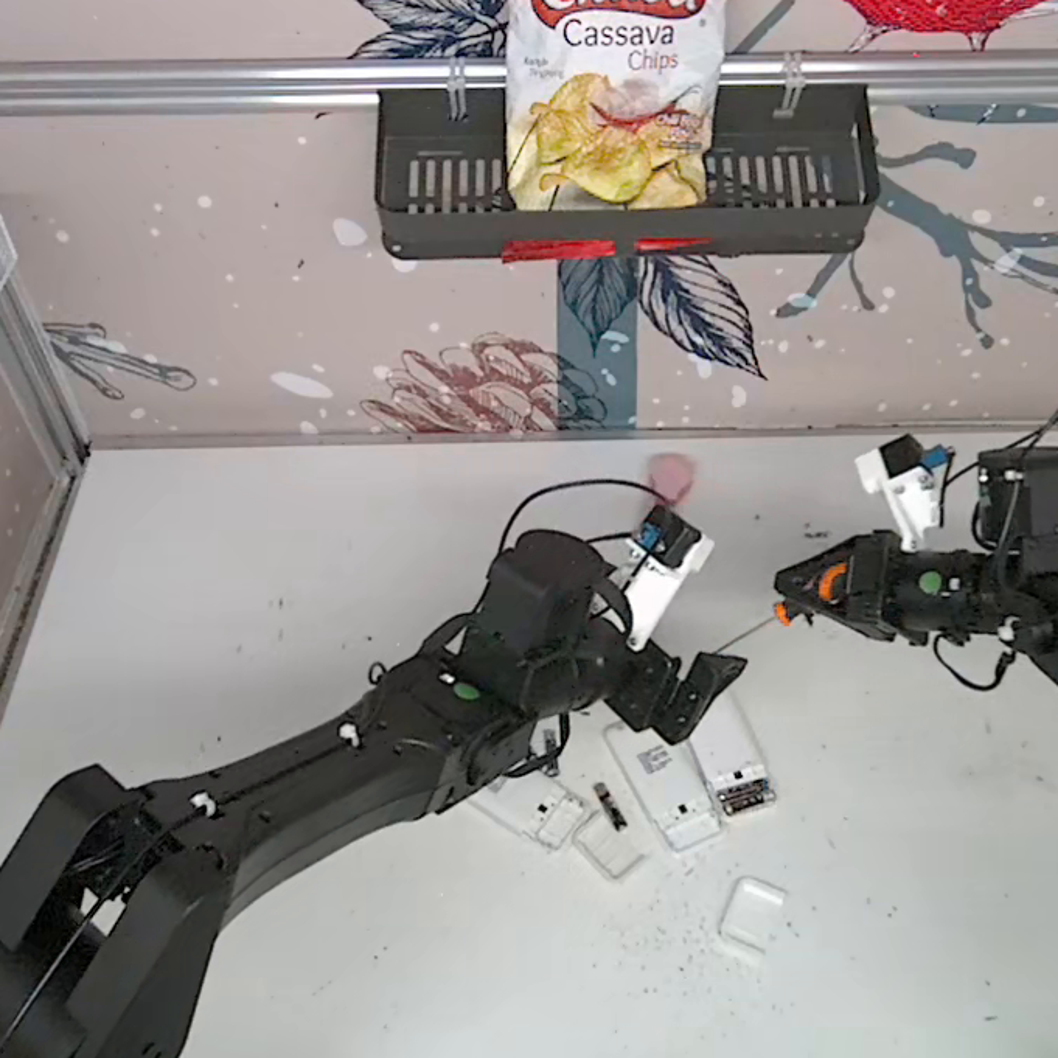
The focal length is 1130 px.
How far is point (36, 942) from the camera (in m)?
0.477
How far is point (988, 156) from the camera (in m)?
1.036
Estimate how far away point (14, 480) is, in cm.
119.3
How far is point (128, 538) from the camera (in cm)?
118.0
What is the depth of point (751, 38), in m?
0.961
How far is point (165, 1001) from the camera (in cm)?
46.2
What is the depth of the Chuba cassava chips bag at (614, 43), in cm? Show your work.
Actual size ≈ 16.9 cm
Edge pixels: (505, 39), (724, 47)
Size in the image = √((724 − 505)² + (47 − 39)²) = 219 px
Depth = focal length × actual size / size in the image = 1130 × 16.9 / 219 = 87.2 cm
